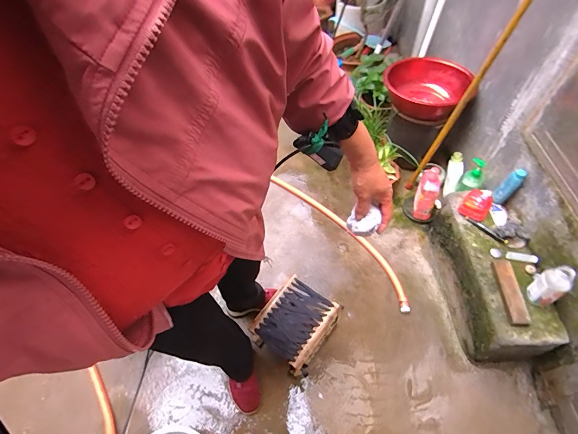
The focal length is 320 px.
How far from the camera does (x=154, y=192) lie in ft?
0.651

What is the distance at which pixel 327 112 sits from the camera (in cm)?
45.4

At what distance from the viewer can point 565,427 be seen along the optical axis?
1.055m

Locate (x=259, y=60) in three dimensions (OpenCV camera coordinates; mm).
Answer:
(-20, -108, 222)

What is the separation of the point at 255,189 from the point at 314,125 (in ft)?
0.822

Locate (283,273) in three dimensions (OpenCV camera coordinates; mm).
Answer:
(-26, 258, 1461)

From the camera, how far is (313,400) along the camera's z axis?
1.175m

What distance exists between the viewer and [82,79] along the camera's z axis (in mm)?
140

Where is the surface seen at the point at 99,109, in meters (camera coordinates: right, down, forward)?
(-0.086, -0.049, 0.145)

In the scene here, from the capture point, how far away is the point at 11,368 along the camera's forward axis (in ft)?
0.685

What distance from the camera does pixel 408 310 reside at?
4.381ft

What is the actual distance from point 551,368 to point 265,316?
1.004m

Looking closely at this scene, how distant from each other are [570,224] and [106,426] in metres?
1.666

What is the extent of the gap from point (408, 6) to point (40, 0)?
2.707 m

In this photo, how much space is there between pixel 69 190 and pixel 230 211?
0.334 feet

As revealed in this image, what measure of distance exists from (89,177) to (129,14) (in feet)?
0.301

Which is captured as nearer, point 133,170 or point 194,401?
point 133,170

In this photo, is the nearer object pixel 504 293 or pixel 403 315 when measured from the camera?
pixel 504 293

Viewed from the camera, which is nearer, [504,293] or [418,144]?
[504,293]

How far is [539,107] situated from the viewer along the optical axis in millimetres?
1157

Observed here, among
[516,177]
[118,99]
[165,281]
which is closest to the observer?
[118,99]

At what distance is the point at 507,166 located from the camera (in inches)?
52.76

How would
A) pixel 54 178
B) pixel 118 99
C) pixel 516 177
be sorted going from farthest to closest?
pixel 516 177
pixel 54 178
pixel 118 99
